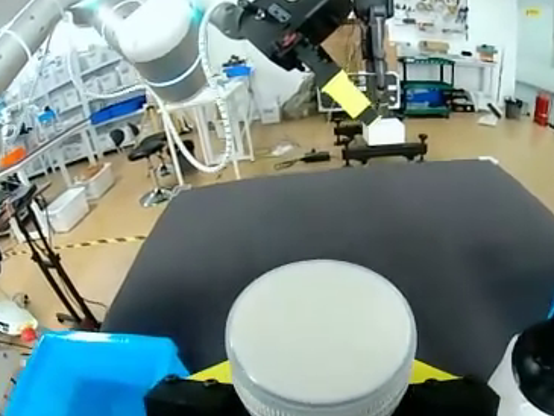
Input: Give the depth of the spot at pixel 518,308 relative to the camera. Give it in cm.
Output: 26.2 centimeters.
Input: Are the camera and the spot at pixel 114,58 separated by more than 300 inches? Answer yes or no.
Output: No.
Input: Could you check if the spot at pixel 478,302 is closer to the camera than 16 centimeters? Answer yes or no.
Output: No.
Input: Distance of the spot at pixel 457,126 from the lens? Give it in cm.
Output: 309.6 centimeters.
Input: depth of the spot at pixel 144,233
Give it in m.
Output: 2.062 meters.
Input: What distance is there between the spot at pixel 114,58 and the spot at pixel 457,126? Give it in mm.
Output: 4293 millimeters.
